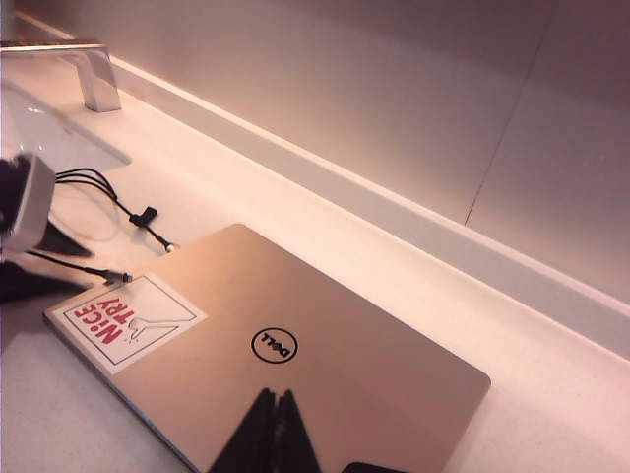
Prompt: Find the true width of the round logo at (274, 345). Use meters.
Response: 0.040

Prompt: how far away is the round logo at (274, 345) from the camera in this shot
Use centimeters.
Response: 38.5

